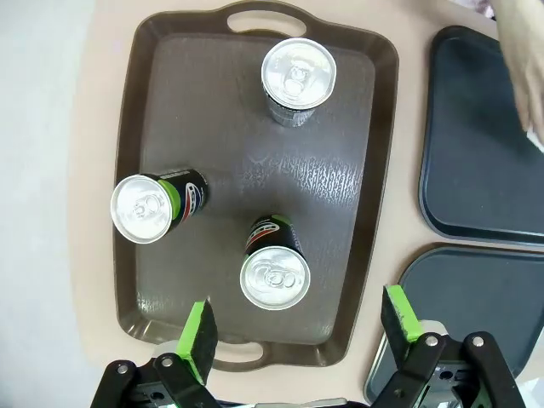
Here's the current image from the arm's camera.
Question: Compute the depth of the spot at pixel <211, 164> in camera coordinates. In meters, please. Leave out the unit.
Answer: 0.324

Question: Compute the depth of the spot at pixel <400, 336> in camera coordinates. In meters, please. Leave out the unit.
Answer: 0.101

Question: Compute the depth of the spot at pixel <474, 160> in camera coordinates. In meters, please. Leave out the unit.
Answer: 0.320

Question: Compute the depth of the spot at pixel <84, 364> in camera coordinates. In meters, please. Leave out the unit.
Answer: 0.384

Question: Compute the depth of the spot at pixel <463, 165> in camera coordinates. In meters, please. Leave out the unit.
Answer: 0.322

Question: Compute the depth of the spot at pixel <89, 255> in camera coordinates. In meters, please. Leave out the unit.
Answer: 0.347

